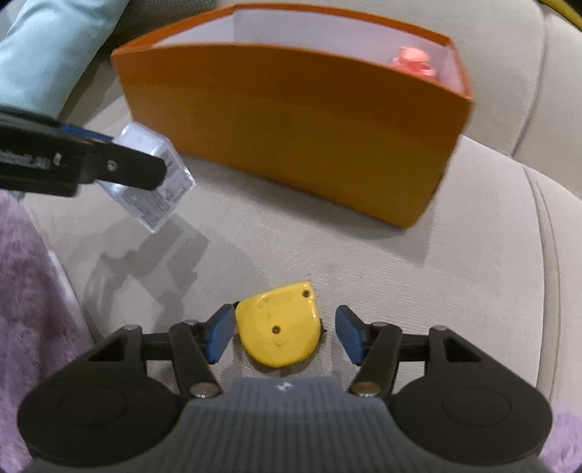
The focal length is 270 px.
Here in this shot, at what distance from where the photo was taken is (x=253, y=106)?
0.178 meters

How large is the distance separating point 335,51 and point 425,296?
0.975 ft

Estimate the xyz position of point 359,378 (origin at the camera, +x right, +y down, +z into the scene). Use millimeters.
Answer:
(17, 36, 61)

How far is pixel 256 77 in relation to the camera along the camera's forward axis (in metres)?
0.157

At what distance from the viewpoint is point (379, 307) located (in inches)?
7.44

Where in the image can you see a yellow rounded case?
(279, 324)

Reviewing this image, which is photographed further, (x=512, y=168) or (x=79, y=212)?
(x=512, y=168)

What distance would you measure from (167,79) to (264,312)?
19.5cm

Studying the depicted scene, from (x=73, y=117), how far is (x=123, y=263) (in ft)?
1.257

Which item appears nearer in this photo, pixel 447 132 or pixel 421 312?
pixel 447 132

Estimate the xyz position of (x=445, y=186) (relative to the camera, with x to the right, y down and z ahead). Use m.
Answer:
(0.161, -0.054, 0.252)

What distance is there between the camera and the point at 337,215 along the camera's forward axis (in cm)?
22.6

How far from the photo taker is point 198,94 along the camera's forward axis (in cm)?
18.6

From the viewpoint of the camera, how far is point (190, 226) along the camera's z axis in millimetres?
224

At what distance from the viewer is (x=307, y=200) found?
0.234m

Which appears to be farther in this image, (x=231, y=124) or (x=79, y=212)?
(x=79, y=212)

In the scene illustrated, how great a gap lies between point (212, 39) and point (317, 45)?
0.141m

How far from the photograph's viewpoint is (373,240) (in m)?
0.216
